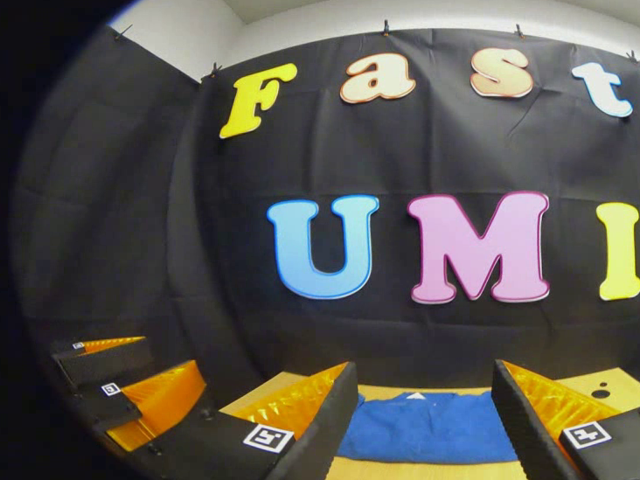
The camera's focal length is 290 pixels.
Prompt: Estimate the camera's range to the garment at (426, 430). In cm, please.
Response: 48.7 cm

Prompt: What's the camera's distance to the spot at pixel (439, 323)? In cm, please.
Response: 71.4 cm

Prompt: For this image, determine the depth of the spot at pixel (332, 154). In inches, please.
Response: 34.8 in

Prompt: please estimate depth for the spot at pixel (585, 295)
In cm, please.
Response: 50.6 cm

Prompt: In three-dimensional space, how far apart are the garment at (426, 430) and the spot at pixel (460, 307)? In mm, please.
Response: 404 mm

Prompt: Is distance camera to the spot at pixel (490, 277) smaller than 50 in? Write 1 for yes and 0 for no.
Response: 1

